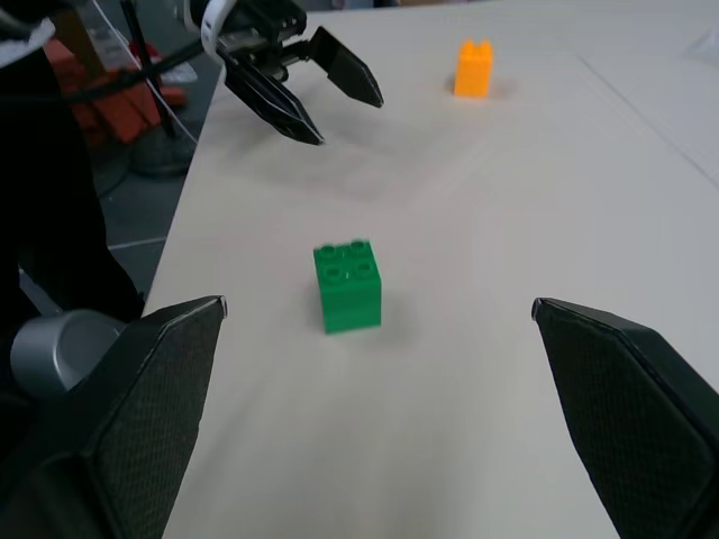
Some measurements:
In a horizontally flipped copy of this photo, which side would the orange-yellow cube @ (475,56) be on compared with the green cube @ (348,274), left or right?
left
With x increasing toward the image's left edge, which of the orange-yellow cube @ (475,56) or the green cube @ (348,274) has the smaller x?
the orange-yellow cube
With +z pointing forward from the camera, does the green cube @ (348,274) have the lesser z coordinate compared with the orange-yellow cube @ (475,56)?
yes
